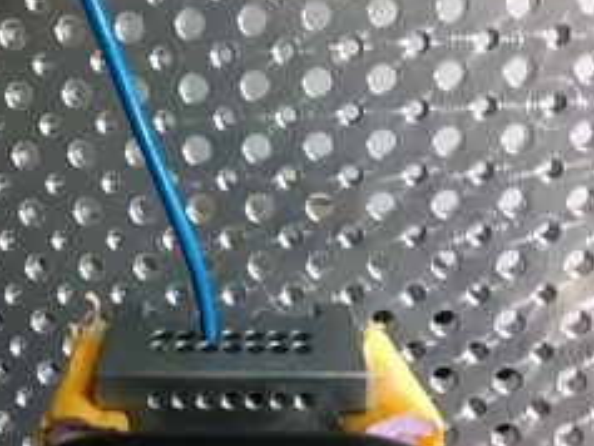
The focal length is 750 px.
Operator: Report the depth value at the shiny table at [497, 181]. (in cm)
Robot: ~24.6 centimetres
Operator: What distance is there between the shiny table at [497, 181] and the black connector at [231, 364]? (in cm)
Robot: ~15.4 centimetres
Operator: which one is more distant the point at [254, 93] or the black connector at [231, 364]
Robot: the point at [254, 93]
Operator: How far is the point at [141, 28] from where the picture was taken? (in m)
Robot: ~0.243 metres
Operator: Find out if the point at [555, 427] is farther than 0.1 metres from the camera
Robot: yes
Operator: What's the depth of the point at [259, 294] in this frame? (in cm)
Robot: ~25.7 centimetres
